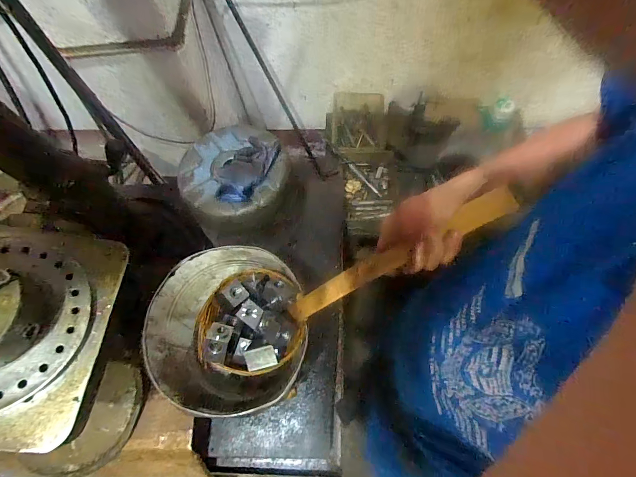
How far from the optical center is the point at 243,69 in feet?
3.821

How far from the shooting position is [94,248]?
46.1 centimetres

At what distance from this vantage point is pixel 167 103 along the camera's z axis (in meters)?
1.002

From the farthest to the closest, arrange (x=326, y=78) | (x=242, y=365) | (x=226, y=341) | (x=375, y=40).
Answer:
(x=326, y=78)
(x=375, y=40)
(x=242, y=365)
(x=226, y=341)

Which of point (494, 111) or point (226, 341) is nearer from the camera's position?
point (226, 341)

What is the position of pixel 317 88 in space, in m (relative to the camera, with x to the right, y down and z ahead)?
(-0.003, -0.591, 1.262)

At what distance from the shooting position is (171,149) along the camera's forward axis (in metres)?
1.184

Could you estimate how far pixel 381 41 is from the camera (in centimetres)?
107.2

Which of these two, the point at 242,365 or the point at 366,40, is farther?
the point at 366,40

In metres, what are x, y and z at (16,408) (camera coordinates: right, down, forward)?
(-0.350, 0.197, 0.372)

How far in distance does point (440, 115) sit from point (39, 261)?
45.15 inches

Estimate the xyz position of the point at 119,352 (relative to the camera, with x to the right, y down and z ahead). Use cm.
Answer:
(-33.5, 19.2, 54.1)

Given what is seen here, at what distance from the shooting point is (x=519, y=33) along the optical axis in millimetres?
1010

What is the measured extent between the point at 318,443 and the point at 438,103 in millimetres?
1061

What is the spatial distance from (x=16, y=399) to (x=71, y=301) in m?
0.119

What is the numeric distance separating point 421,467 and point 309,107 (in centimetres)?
127.3

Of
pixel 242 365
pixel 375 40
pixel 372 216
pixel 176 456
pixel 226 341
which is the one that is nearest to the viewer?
pixel 226 341

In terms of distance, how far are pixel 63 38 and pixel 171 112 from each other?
0.303 m

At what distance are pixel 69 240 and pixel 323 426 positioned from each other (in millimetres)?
527

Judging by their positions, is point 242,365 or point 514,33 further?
point 514,33

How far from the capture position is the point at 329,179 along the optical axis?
102.9cm

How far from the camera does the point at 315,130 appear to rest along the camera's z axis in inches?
57.49

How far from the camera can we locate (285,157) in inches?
60.19
